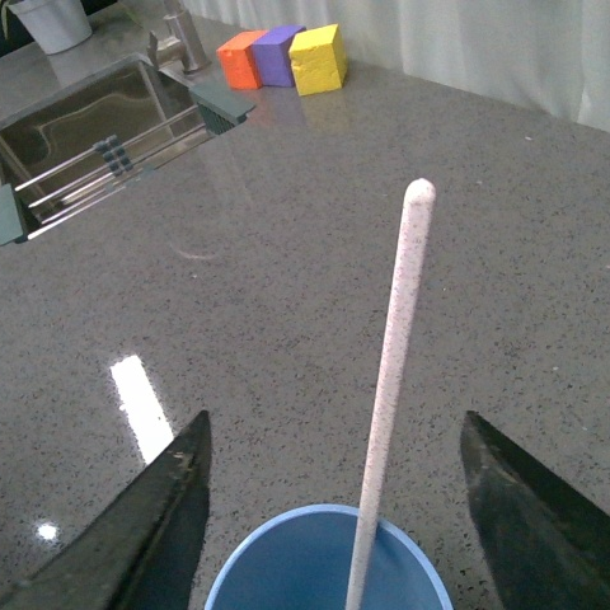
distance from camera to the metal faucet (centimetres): 85
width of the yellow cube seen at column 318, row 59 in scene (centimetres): 7
